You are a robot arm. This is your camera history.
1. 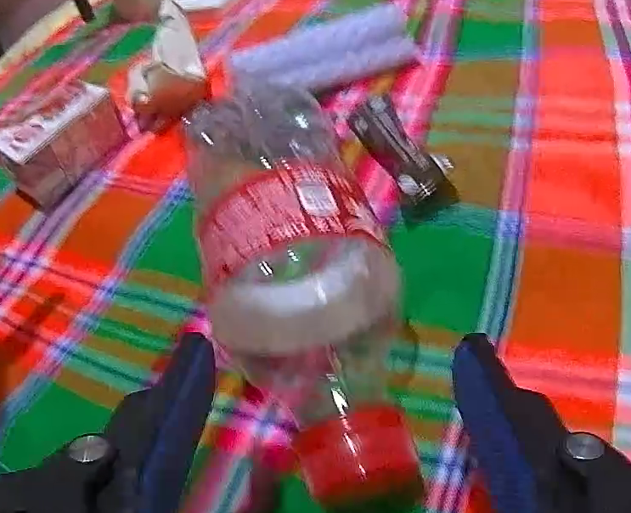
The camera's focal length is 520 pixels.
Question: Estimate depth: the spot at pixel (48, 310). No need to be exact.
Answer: 0.22 m

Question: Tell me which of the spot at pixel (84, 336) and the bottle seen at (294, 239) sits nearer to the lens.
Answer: The bottle seen at (294, 239)

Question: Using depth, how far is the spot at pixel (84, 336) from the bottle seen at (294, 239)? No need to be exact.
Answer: 0.12 m

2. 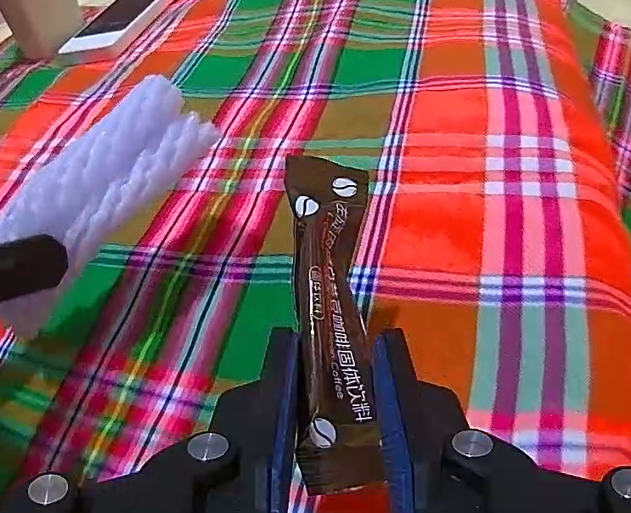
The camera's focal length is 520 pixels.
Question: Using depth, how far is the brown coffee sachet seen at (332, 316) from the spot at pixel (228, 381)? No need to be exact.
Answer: 0.09 m

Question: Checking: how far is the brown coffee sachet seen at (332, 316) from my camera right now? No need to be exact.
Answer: 0.12 m

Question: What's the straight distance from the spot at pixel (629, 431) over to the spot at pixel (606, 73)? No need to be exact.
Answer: 0.36 m

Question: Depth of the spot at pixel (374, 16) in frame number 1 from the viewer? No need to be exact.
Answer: 0.28 m

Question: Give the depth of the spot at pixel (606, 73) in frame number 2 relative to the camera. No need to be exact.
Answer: 0.40 m

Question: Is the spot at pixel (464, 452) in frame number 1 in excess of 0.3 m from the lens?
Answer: No

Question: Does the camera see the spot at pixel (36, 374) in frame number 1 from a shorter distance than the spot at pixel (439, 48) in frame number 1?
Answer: Yes

